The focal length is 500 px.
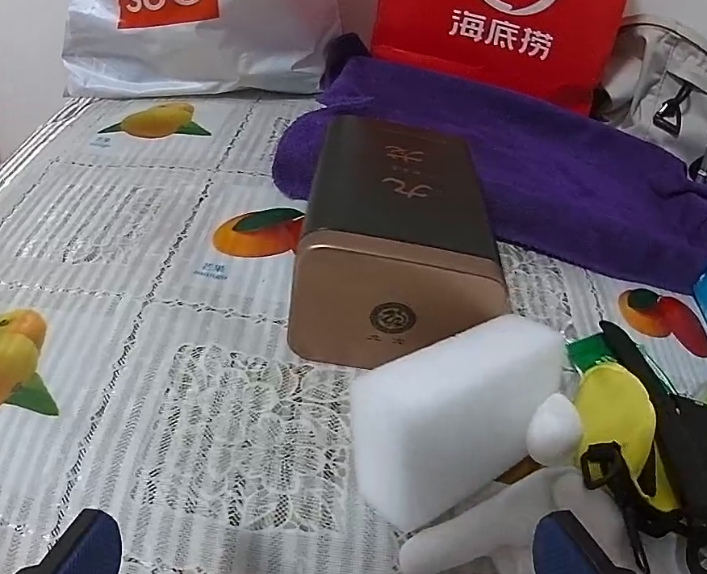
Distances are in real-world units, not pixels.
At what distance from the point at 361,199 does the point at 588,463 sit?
13.2cm

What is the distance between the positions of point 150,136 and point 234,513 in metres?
0.289

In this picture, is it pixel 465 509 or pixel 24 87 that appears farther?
pixel 24 87

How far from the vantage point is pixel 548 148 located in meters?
0.429

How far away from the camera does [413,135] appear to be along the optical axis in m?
0.251

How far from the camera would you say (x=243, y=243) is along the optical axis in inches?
10.37

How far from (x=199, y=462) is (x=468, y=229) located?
0.449 feet

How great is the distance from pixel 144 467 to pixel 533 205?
25.1cm

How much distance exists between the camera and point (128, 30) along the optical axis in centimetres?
33.3

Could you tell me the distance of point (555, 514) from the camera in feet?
0.320

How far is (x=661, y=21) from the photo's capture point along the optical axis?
0.385 meters

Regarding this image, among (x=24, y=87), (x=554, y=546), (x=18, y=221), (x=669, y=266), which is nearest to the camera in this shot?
(x=554, y=546)

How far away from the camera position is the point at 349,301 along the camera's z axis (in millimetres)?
188

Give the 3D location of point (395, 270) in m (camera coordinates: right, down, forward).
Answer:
(0.015, -0.006, 0.177)

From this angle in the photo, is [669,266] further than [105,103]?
No

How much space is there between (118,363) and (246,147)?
0.200m

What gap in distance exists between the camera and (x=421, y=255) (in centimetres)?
17.7

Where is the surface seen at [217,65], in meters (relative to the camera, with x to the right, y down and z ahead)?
(-0.107, -0.185, 0.369)

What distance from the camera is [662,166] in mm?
415

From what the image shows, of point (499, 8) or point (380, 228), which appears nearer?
point (380, 228)

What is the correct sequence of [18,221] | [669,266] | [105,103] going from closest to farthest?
[18,221] → [669,266] → [105,103]

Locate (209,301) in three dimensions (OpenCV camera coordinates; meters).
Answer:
(-0.068, 0.006, 0.228)

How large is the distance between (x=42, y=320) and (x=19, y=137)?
1.841ft
